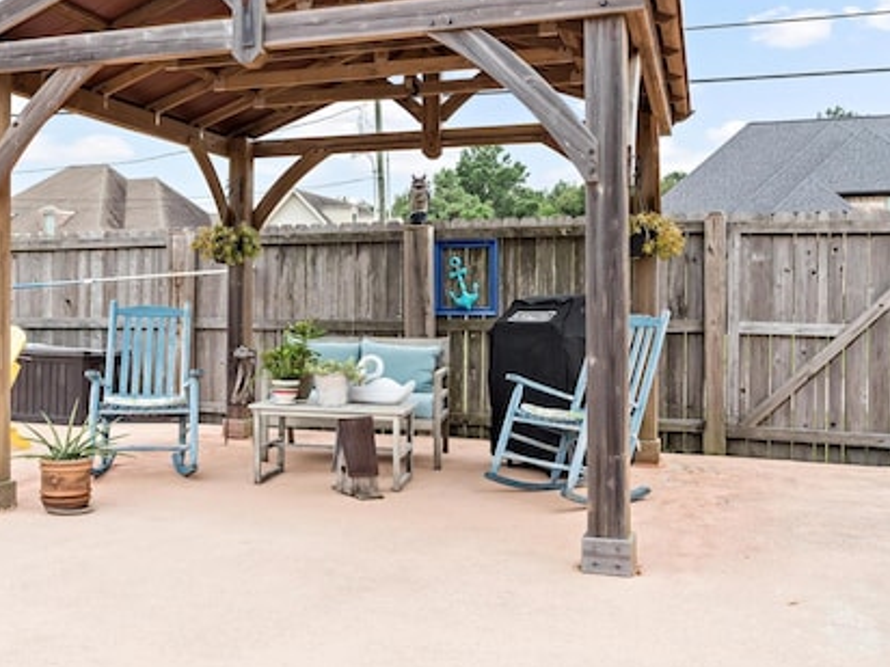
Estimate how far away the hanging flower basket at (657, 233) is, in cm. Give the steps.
Edge pixels: (630, 236), (684, 236)
True span: about 31.6 cm
Apparent span = 684 - 630 = 54 px
Focal length: about 950 px
Distance from the camera = focal length * true span / apparent span = 950 * 31.6 / 54 = 555.9 cm
